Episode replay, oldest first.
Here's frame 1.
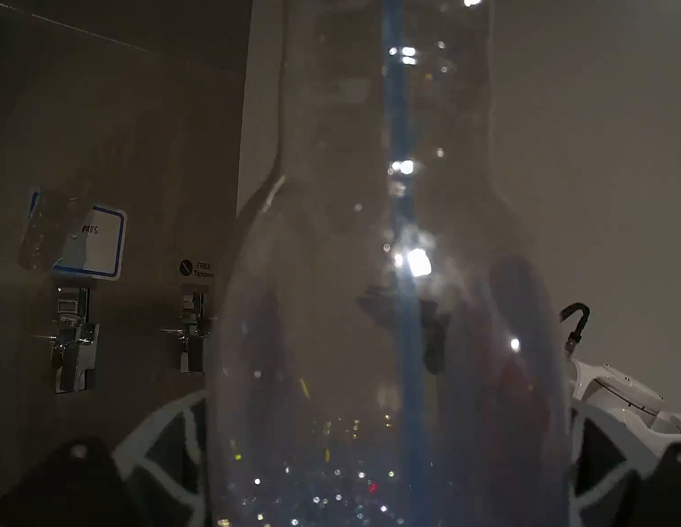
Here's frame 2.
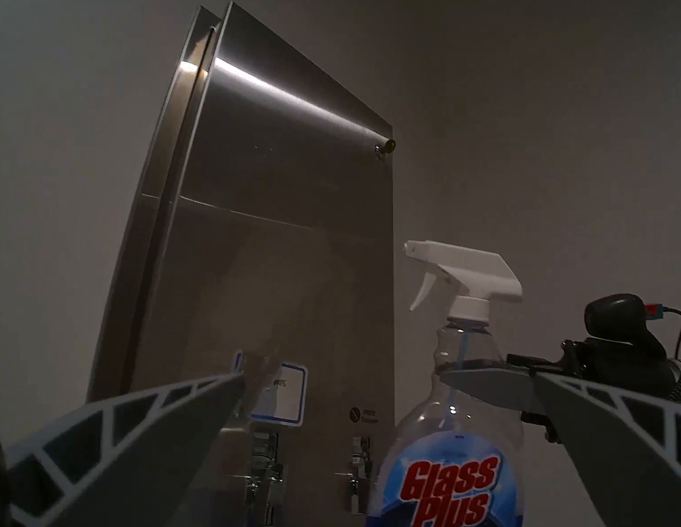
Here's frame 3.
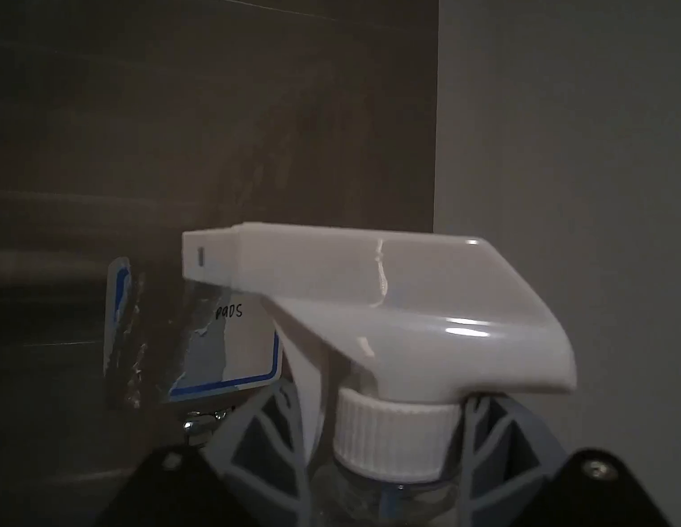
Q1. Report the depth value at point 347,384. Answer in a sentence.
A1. The z-distance from the camera to point 347,384 is 108 mm.

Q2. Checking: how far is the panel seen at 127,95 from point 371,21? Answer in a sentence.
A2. The real-world distance between the panel seen at 127,95 and point 371,21 is approximately 166 mm.

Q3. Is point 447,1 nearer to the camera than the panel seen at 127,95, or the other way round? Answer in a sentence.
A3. Between the panel seen at 127,95 and point 447,1, the one that comes first in depth is the panel seen at 127,95.

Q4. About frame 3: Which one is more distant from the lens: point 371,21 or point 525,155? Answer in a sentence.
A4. Of point 371,21 and point 525,155, the camera is farther from point 525,155.

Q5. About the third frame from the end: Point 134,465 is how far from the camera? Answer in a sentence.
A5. Point 134,465 lies at roughly 74 mm from the camera.

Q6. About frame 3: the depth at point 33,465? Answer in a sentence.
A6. The distance between the lens and point 33,465 is 142 mm.

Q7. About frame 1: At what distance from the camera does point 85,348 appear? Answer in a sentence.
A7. The distance between the camera and point 85,348 comes out to 335 mm.

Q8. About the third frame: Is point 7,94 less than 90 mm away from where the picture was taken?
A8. no

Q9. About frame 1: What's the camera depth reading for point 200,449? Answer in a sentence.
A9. Point 200,449 has a depth from the camera of 87 mm.

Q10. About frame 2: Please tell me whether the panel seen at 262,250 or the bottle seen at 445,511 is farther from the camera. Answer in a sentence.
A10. Of the panel seen at 262,250 and the bottle seen at 445,511, the one farther from the camera is the panel.

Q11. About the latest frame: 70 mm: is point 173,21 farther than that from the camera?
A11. yes

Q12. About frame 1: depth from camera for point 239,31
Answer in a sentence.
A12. From where the picture was taken, point 239,31 is about 498 mm away.

